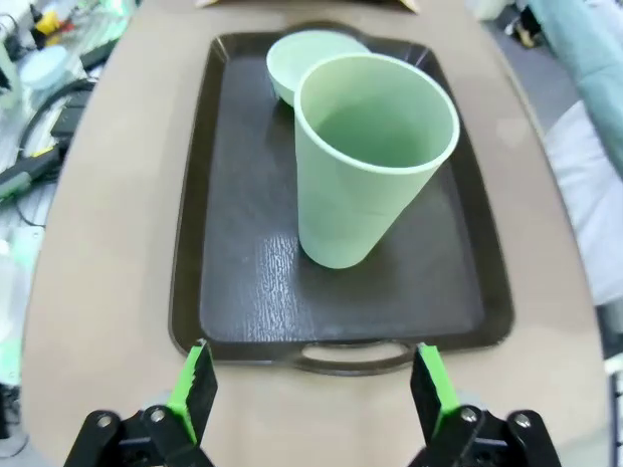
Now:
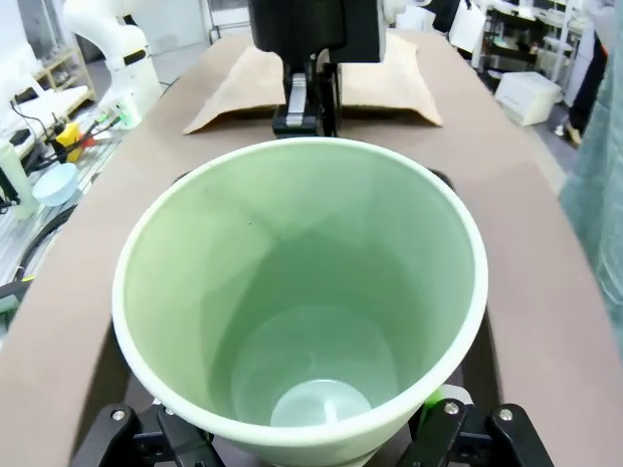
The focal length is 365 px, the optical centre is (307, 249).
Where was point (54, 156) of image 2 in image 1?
[33, 44]
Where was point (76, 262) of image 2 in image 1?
[121, 116]
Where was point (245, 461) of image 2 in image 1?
hidden
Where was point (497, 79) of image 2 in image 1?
out of view
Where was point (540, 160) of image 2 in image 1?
[487, 53]
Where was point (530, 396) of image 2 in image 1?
[495, 202]
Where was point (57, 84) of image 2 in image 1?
out of view
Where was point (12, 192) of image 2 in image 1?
[4, 80]
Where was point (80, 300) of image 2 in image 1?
[136, 144]
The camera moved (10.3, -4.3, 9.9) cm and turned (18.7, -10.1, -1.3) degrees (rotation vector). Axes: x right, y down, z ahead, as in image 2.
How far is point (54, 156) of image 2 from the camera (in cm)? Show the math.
In image 1: (33, 44)
Lens distortion: too large to triangulate
Estimated depth ≈ 74.3 cm
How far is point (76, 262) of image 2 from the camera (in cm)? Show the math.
In image 1: (121, 116)
Lens distortion: too large to triangulate
Estimated depth ≈ 34.2 cm
